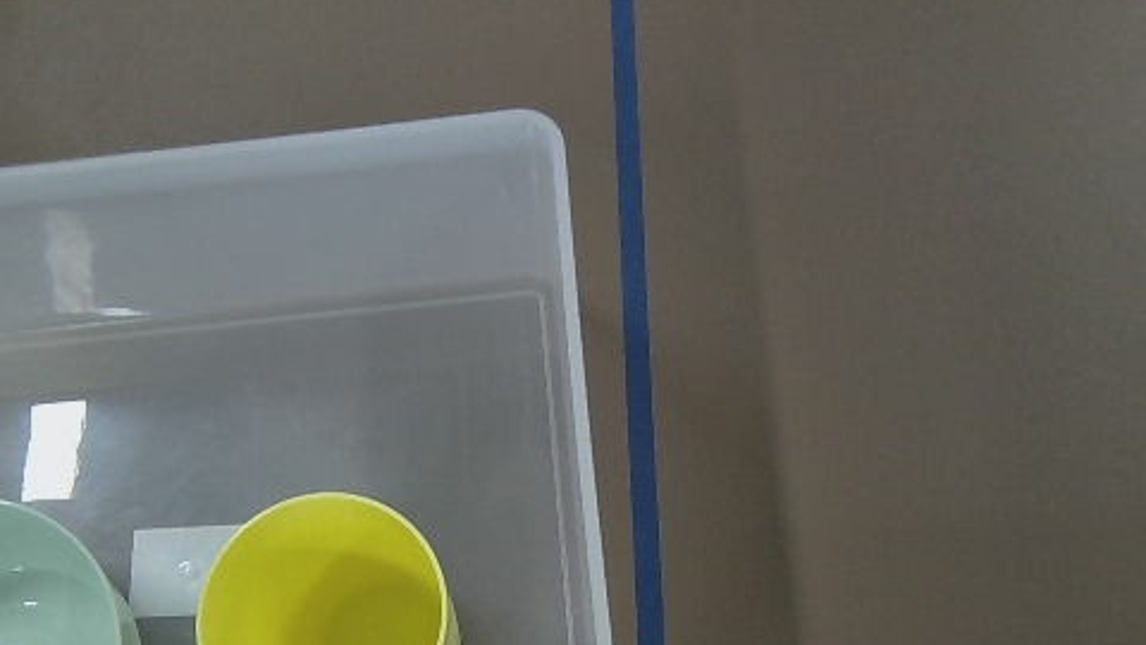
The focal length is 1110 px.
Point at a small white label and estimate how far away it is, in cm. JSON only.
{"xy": [173, 555], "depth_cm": 42.8}
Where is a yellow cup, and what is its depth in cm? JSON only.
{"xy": [325, 619], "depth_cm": 41.1}
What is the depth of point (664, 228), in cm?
45.3
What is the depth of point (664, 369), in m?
0.436
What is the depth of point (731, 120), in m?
0.464
